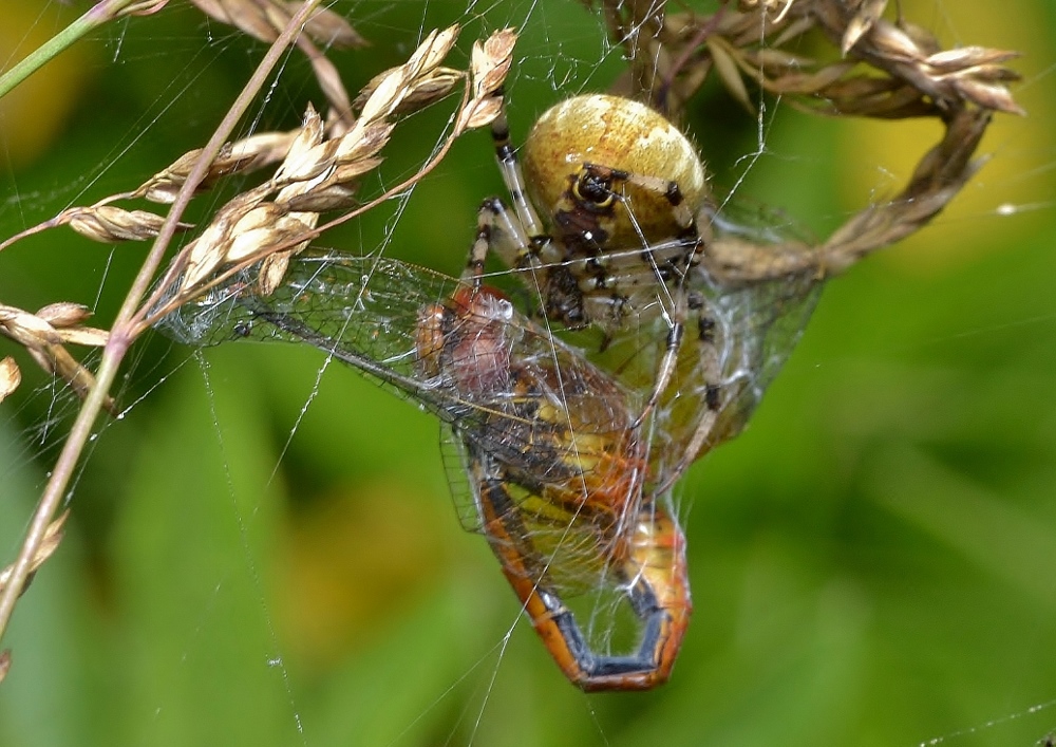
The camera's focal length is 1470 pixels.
From the viewpoint of this photo, the dragonfly is 0.08 m away.
The camera sees the spider at a depth of 0.09 m.
The camera is separated from the point at 180,490 by 0.10 m.
In this image, the depth of the point at 858,563 is roughly 0.11 m.
Along the camera's viewing axis, the point at 459,617 is 0.10 m out.
The vector from the point at 180,490 to the dragonfly at pixel 529,431 has a length of 0.03 m.
The vector from the point at 858,563 to the spider at pixel 609,234 has a length of 0.03 m.
The point at 632,203 sits 0.08 m from the camera.
